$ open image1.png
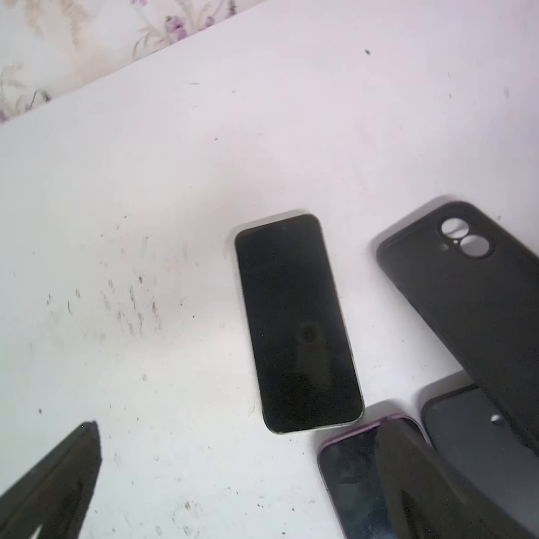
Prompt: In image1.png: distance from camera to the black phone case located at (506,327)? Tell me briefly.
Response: The black phone case located at (506,327) sits about 19.6 centimeters away.

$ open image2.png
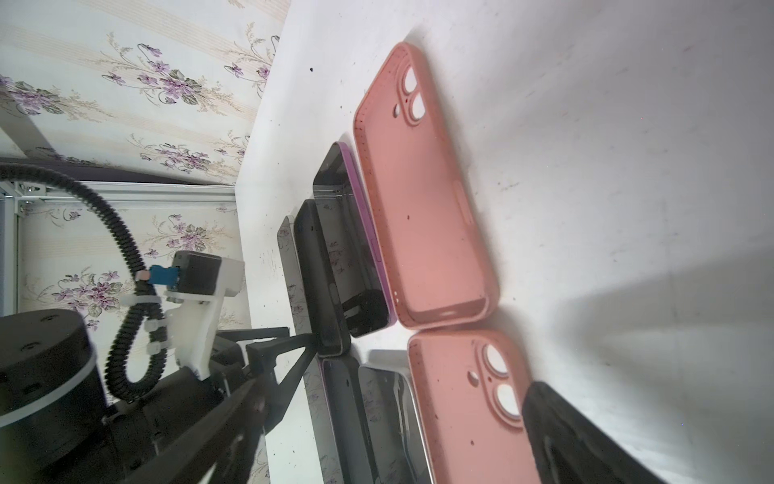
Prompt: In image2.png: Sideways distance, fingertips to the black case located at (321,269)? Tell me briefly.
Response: Approximately 7.0 centimeters to the left.

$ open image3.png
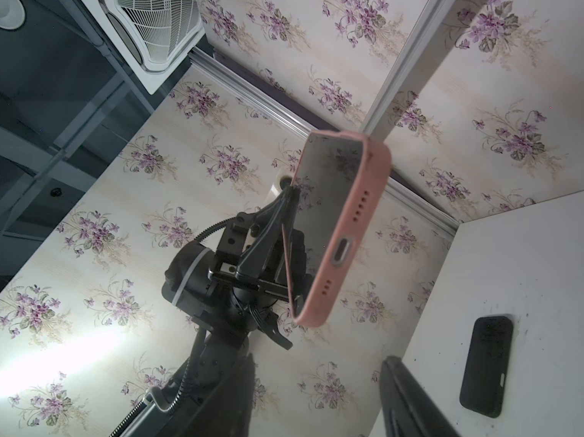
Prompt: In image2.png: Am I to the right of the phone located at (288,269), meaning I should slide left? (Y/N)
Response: Y

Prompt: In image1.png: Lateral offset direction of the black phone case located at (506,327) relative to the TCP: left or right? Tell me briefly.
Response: I'm going with right.

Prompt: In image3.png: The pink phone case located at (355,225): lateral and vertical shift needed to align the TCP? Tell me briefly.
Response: Adjust 1.5 centimeters to the right and 4.8 centimeters up.

